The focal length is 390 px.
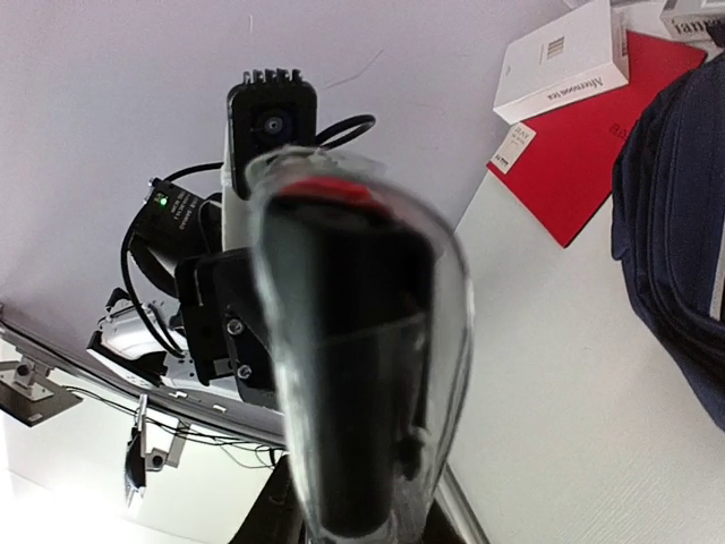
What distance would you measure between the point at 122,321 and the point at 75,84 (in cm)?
40.9

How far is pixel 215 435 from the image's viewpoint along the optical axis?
2.474ft

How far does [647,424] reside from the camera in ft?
0.791

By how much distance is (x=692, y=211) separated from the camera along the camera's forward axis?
0.210 metres

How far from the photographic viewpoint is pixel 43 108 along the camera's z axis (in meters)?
0.463

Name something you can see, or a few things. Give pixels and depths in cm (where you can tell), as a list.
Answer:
- bag (680, 226): 22.0 cm
- pack (363, 374)
- white box (561, 62): 43.0 cm

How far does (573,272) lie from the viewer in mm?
383

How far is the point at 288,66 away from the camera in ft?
1.744

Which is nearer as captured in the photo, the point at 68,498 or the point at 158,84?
the point at 158,84

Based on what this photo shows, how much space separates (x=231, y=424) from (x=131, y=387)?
0.735 ft

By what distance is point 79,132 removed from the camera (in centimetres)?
49.7

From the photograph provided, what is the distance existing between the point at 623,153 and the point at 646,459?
27.0 centimetres

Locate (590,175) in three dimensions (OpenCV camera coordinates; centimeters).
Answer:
(28.0, -11.6, 39.5)

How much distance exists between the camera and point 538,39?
0.490 meters

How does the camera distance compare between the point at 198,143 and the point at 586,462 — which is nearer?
the point at 586,462

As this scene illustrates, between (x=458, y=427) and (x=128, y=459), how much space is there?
0.541 meters

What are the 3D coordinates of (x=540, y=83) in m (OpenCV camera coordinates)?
(0.260, -0.264, 0.458)

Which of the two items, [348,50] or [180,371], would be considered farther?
[348,50]
